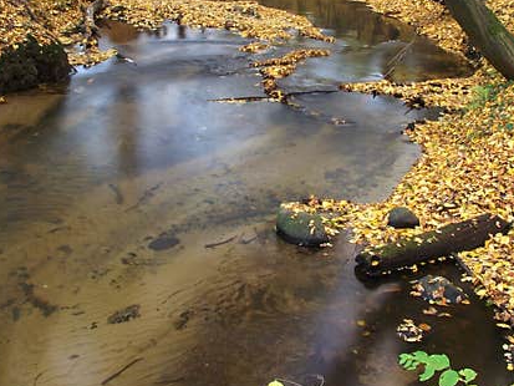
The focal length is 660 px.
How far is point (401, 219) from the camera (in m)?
7.250
